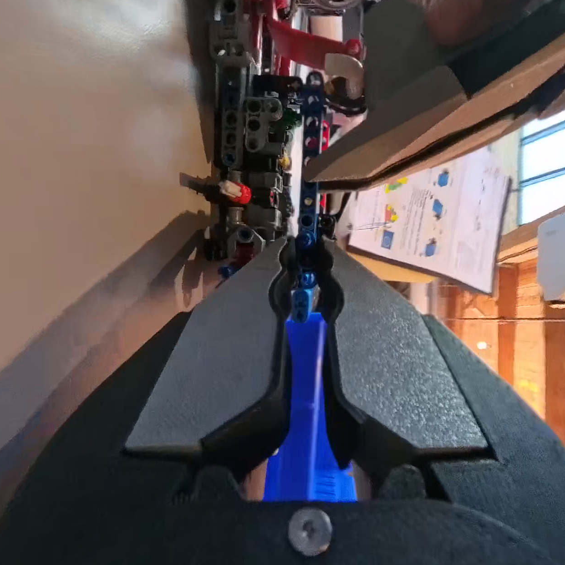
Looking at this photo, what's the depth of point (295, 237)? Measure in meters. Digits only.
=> 0.144
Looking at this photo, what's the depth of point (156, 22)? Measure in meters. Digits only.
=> 0.109
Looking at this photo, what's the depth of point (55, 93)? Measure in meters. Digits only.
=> 0.075
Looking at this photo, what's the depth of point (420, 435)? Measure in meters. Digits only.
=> 0.065
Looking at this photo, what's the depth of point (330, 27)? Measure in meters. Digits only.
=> 0.410
